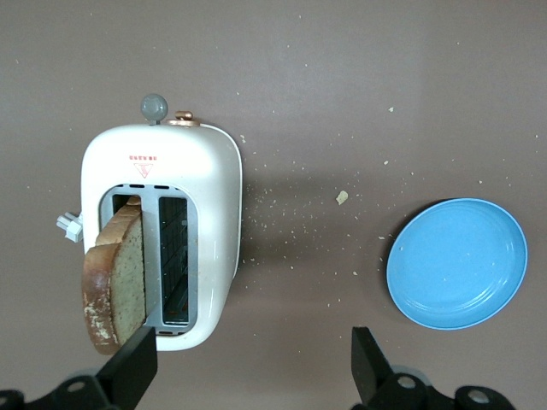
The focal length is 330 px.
Turning the photo upside down by flipping it top to bottom, on which side would the toaster appear, right or left?
Left.
Suppose the lens faces south horizontally: is the blue plate at (456, 264) more to the west or east of the image centre?
West.
Would panning the wrist camera slightly right bring the toaster nearer the image centre?
No.
